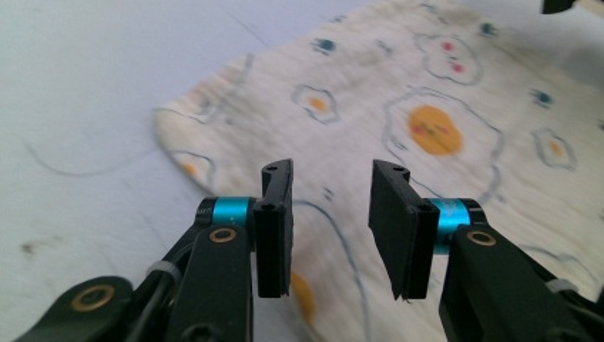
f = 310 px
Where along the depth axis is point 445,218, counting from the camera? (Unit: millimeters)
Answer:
78 millimeters
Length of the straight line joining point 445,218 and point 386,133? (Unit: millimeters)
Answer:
113 millimeters
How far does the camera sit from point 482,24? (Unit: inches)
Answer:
11.0 inches
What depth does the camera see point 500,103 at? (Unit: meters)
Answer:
0.220 meters
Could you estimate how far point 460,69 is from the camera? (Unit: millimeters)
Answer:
237 millimeters
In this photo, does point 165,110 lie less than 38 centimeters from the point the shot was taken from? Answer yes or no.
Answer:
Yes
